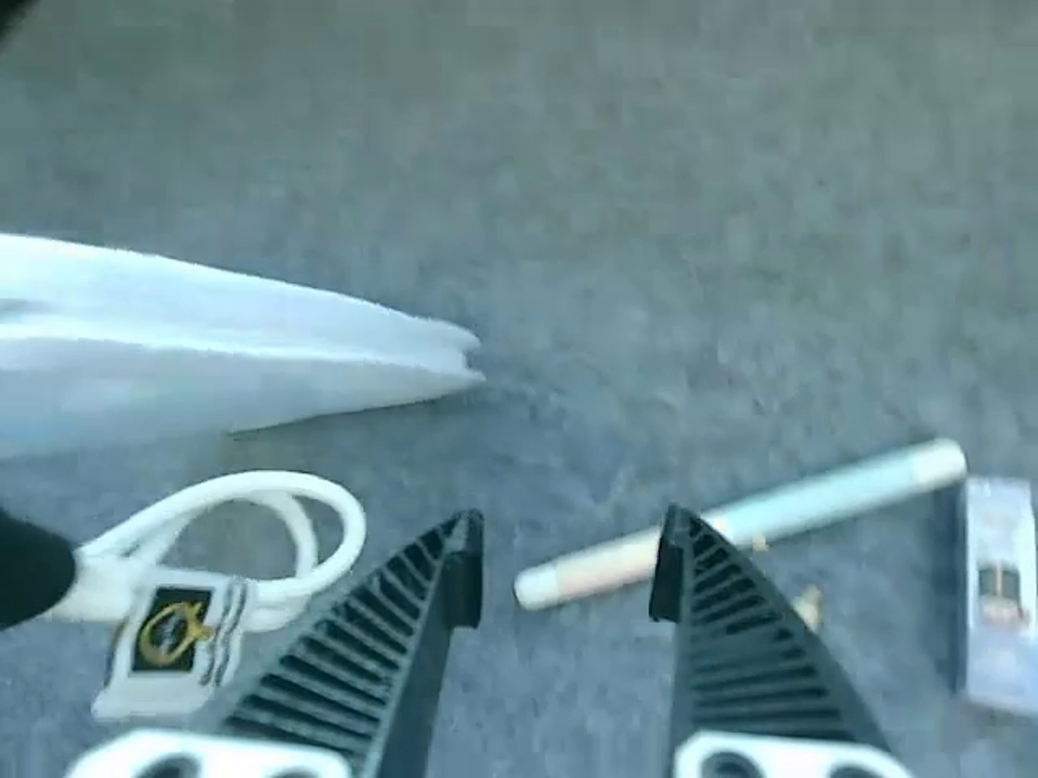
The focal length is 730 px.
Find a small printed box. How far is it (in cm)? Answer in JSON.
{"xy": [996, 514], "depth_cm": 20.1}
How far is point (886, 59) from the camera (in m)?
0.303
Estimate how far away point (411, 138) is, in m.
0.367
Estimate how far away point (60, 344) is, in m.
0.133
